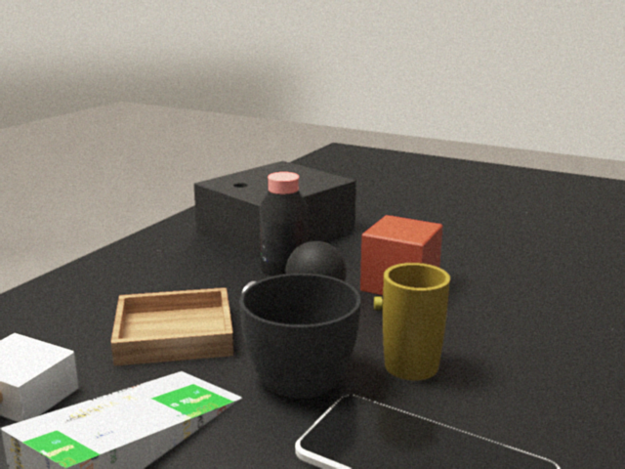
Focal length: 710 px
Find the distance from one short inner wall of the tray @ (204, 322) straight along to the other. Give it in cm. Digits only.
8.5
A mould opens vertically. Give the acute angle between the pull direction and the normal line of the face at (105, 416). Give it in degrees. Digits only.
14
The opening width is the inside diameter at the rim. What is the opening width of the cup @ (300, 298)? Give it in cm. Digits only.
8.4
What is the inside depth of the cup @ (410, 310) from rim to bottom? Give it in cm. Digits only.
7.1
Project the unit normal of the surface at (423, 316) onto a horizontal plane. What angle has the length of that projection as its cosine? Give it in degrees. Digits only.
1
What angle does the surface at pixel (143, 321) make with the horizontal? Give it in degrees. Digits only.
0
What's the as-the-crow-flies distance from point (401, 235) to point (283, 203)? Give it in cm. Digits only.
12.0
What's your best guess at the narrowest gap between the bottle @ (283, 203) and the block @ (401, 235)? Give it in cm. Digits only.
6.8
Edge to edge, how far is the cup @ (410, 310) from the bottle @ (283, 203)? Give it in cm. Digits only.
17.0
